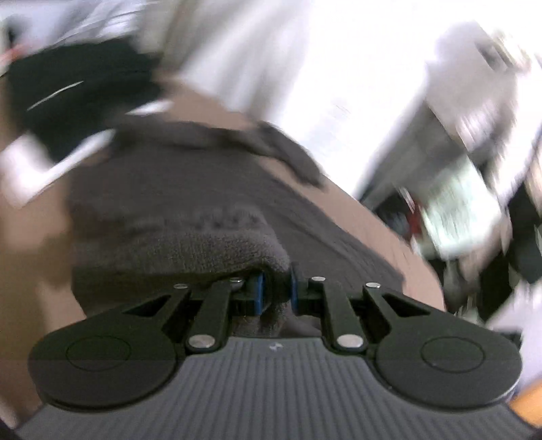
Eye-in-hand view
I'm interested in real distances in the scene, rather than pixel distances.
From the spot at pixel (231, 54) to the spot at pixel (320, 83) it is 15.6 inches.
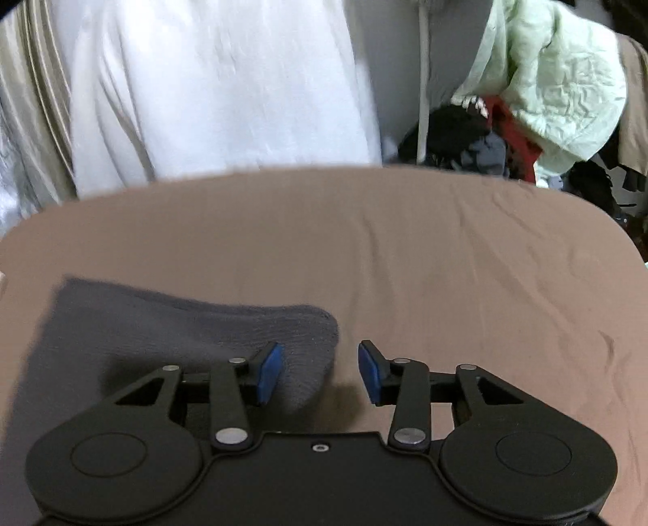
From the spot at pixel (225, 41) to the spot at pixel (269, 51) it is 3.8 inches.
